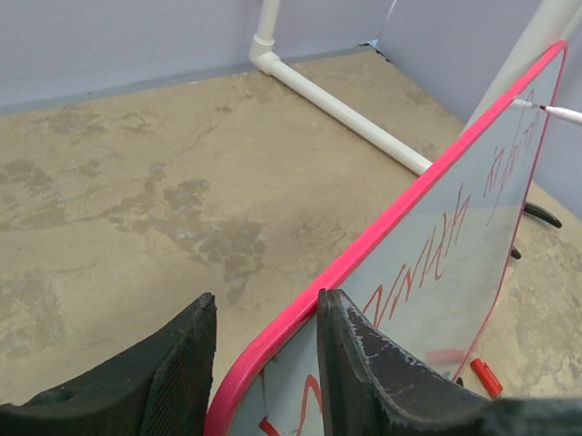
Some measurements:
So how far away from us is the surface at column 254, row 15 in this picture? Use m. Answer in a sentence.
The camera is separated from the surface at column 254, row 15 by 0.755 metres.
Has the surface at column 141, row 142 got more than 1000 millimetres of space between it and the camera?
No
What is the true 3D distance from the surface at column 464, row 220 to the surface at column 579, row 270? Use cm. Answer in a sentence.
distance from the surface at column 464, row 220 to the surface at column 579, row 270 is roughly 49.5 centimetres
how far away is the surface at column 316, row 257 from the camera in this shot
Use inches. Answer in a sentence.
From the viewpoint of this photo, the surface at column 316, row 257 is 21.7 inches away.
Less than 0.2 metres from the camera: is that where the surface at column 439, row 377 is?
Yes
